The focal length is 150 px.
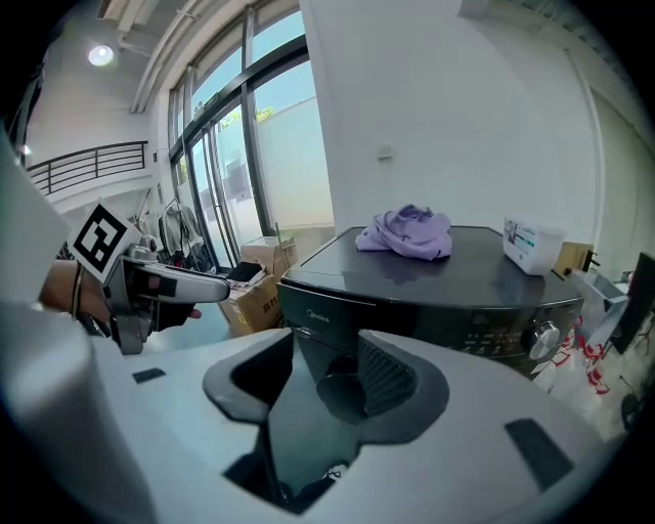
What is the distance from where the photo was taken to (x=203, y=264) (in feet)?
7.530

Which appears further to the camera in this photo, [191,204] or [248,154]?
[191,204]

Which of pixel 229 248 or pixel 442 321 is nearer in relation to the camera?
pixel 442 321

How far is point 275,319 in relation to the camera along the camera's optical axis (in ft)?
3.872

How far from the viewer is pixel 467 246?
0.303 meters

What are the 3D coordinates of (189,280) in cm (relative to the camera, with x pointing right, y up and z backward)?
(-14.1, -2.6, -12.6)

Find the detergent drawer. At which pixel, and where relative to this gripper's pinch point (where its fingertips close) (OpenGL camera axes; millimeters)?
[318, 315], offset (-8, -50, -149)

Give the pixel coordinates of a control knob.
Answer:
[540,339]

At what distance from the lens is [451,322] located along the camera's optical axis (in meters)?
0.158

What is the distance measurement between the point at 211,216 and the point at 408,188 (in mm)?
2664

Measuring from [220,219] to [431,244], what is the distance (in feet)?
8.248

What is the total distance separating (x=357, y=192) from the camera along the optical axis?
0.920m

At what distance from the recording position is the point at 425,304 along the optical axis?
17.4 centimetres

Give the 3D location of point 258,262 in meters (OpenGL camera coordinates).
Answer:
(-0.587, -0.056, -1.245)

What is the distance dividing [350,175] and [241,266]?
1.148 m

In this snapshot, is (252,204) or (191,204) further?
(191,204)

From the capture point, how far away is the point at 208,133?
152.9 cm

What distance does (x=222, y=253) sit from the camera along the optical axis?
229.6 centimetres
